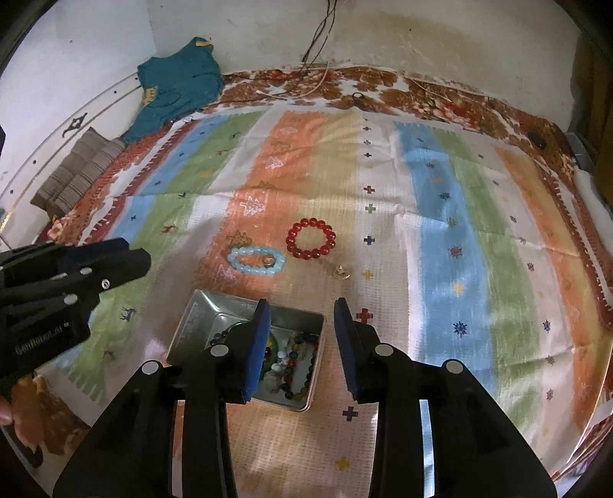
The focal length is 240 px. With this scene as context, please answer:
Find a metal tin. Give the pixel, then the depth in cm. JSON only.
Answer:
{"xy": [200, 306], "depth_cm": 23.3}

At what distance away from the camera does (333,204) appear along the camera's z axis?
37.1cm

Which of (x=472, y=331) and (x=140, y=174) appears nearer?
(x=472, y=331)

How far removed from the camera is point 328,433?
0.596ft

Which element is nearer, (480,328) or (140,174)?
(480,328)

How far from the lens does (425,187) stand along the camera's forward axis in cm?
38.8

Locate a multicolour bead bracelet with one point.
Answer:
(292,365)

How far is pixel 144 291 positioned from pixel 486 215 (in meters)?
0.601

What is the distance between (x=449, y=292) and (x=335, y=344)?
171 millimetres

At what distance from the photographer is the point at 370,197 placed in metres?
0.379

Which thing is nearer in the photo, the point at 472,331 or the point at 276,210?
the point at 472,331

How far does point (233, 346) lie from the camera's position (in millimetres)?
86

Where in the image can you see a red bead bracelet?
(310, 238)

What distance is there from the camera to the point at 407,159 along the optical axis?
444mm

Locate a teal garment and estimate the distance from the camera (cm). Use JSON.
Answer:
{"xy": [176, 84], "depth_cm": 68.7}

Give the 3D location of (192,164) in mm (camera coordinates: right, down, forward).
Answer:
(-263, -201, 479)

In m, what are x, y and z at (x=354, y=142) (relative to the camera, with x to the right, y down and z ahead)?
(0.110, -0.243, 0.484)

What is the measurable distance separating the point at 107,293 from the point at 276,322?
307 mm

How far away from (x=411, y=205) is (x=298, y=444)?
37.3 cm

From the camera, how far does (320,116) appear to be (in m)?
0.569

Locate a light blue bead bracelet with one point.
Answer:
(255, 261)

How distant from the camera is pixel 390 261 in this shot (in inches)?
11.95
